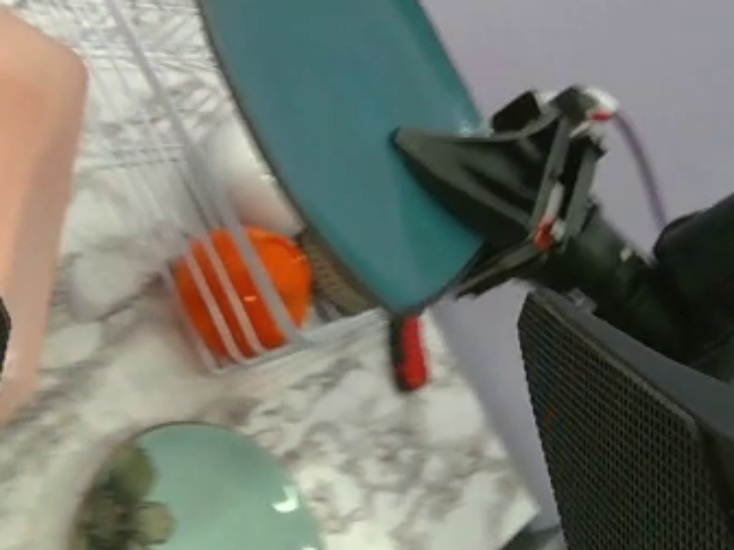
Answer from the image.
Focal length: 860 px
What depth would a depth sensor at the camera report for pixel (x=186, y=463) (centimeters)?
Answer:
57.1
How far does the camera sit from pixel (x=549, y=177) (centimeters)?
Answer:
44.6
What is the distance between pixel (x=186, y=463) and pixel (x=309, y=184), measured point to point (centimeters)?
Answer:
30.2
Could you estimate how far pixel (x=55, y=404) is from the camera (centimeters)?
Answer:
54.1
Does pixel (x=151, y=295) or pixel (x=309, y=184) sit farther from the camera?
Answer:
pixel (x=151, y=295)
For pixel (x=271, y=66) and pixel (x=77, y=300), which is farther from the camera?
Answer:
pixel (x=77, y=300)
